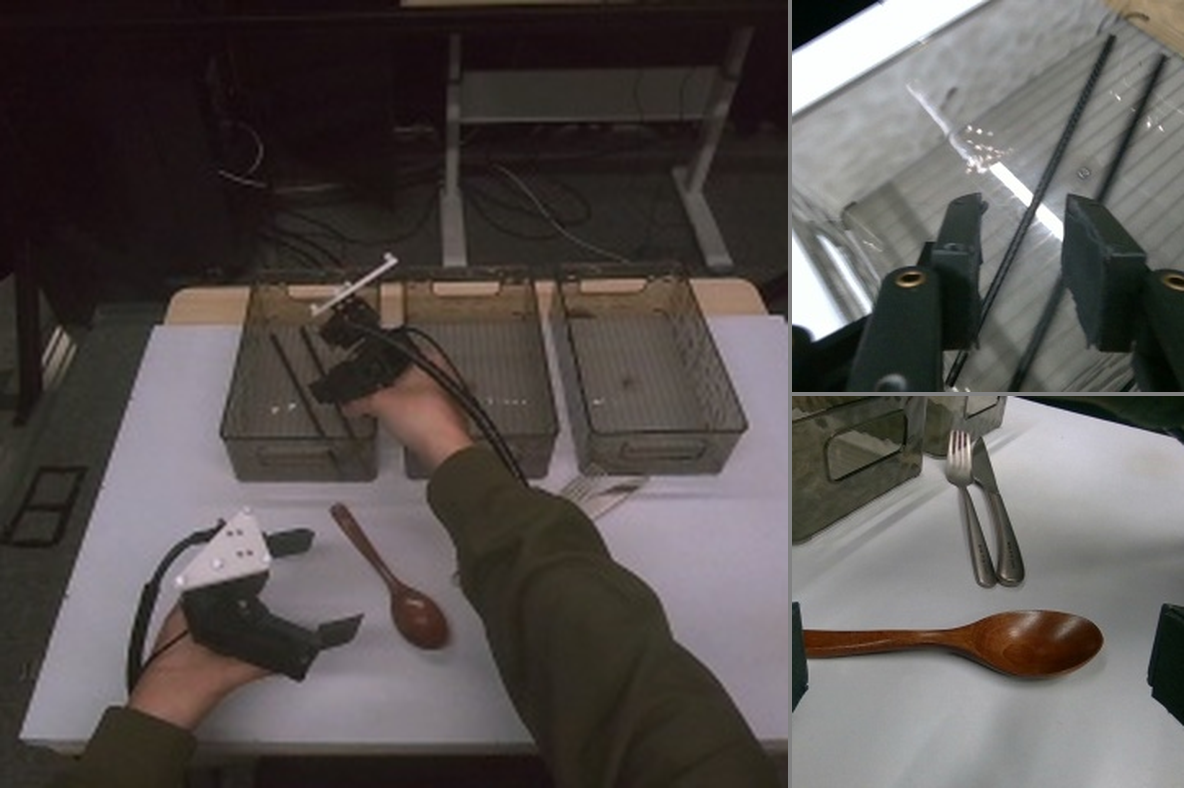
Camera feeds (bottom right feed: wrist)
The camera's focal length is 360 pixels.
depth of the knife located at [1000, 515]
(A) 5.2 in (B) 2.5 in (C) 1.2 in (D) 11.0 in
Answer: (D)
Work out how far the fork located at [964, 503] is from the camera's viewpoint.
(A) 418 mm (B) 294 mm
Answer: (B)
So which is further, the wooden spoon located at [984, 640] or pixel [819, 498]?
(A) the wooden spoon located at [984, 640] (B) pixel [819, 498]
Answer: (B)
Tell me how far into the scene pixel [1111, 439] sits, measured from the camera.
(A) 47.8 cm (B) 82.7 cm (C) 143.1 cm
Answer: (A)
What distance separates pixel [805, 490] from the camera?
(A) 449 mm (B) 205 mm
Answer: (B)
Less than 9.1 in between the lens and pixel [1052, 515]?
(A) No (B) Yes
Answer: (A)
